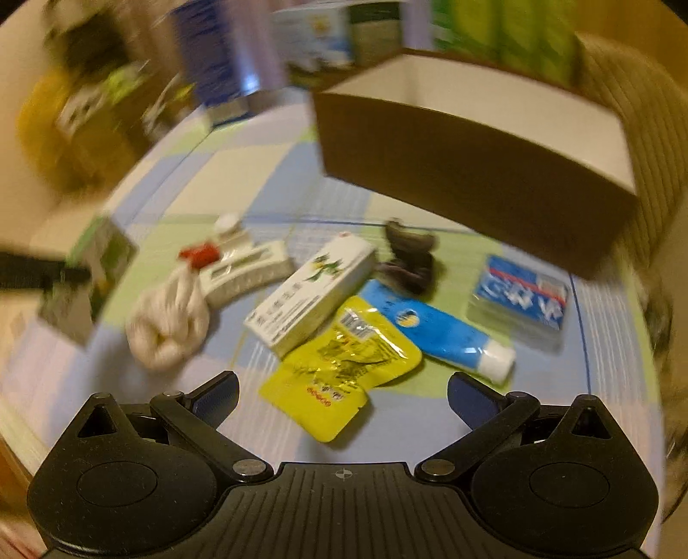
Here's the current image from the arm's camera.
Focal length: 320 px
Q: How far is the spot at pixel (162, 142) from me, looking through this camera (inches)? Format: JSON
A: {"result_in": 23.3}
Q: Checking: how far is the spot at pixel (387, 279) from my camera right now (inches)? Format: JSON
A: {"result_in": 10.6}
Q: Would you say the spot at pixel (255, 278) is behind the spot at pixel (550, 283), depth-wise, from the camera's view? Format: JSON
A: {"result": true}
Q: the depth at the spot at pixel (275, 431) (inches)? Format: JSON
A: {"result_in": 9.3}
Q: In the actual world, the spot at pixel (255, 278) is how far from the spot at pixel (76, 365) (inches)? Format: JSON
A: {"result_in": 10.7}
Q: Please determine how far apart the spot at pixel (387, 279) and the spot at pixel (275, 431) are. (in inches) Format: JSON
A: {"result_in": 6.1}
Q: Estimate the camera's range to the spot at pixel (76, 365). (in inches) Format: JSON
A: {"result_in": 11.6}
